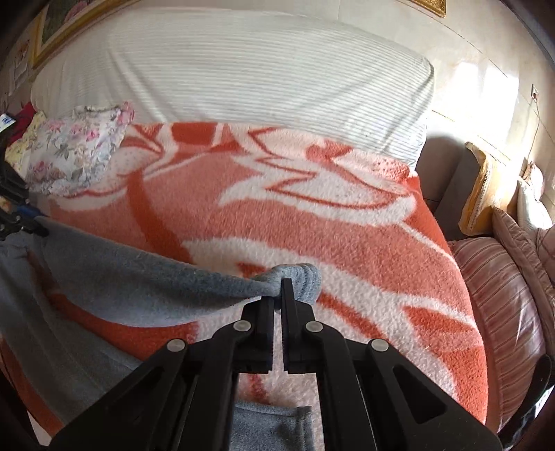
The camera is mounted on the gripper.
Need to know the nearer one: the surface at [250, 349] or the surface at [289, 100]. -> The surface at [250, 349]
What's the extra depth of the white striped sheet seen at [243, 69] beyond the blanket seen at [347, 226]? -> 5.9 centimetres
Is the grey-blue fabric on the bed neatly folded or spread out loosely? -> It is spread out loosely.
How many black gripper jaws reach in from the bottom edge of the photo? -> There are two black gripper jaws.
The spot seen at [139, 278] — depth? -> 11.2 centimetres
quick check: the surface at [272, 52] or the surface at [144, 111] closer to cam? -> The surface at [272, 52]
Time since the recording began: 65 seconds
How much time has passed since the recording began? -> 65 seconds
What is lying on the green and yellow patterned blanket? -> The patterned blanket is orange-red and cream; grey-blue fabric lies on it.
